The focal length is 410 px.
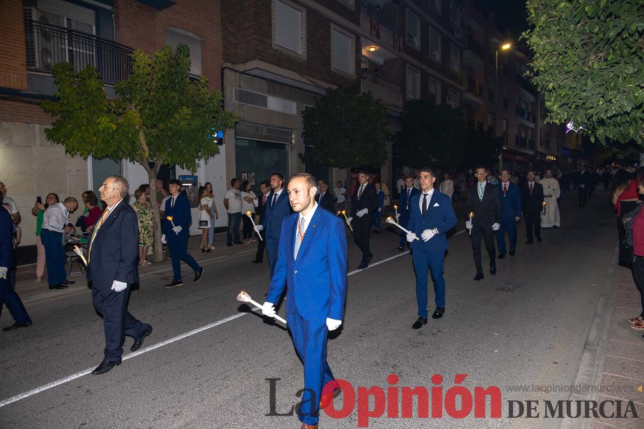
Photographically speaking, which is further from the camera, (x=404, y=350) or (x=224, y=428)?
(x=404, y=350)

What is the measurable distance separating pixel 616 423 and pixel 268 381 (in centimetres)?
298

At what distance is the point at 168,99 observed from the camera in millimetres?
10312

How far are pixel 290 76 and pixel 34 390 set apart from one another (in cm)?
1560

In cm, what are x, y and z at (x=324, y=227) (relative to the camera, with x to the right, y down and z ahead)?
(2, 10, 324)

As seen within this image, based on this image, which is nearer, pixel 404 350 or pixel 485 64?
pixel 404 350

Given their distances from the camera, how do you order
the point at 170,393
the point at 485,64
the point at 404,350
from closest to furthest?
the point at 170,393 < the point at 404,350 < the point at 485,64

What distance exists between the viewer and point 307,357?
3.16 meters

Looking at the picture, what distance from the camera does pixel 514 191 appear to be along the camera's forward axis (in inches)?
411

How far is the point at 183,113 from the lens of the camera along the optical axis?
32.5 ft

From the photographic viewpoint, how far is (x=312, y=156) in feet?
61.7

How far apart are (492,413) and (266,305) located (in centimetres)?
213

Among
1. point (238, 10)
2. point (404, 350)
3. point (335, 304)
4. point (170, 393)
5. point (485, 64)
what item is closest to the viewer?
point (335, 304)

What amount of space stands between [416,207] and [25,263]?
34.0 ft

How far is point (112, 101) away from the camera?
10039 millimetres

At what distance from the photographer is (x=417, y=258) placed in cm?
565

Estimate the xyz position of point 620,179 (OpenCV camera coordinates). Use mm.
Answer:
(4937, -582, 6844)

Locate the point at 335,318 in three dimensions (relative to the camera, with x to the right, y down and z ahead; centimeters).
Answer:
(10, 79, 313)

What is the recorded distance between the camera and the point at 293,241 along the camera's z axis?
338 cm

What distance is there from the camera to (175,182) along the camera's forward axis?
26.8ft

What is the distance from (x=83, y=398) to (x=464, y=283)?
6383 mm

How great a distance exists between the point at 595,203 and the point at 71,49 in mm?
29174

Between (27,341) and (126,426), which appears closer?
(126,426)
